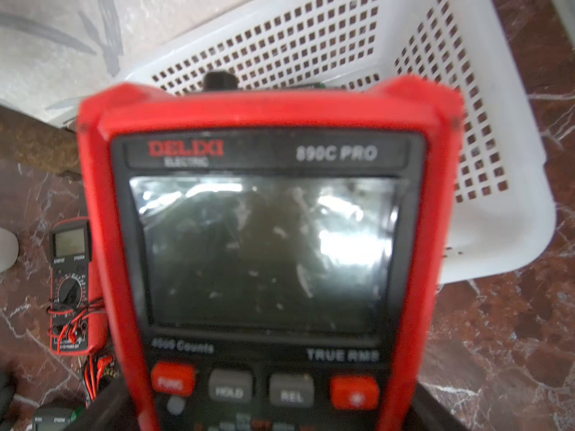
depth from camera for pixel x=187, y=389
It's about 60 millimetres away.

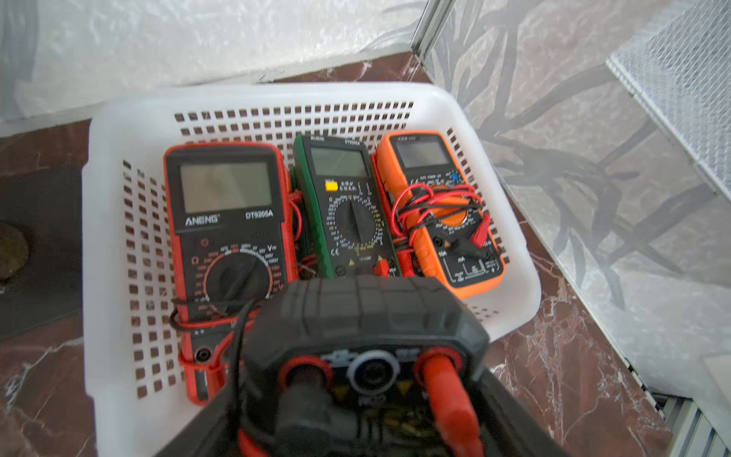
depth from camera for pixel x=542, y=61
It's about 391 millimetres away.

